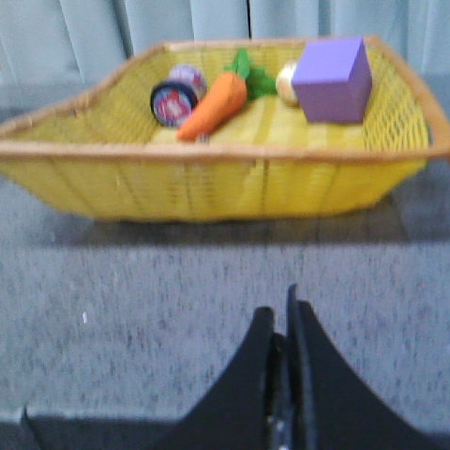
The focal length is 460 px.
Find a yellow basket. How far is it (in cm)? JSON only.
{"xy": [94, 154], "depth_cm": 26.2}
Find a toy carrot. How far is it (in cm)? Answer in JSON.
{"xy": [244, 82], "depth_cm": 53.1}
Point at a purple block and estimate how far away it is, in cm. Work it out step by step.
Position in the image: (331, 82)
Opposite edges: (331, 39), (331, 121)
Size in the image = 121 - 39 = 82 px
True size ≈ 8.0 cm
Depth = focal length · true size / size in the image = 460 · 8.0 / 82 = 44.9 cm
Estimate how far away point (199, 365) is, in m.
0.21
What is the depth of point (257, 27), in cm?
69.5
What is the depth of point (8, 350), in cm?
22.5
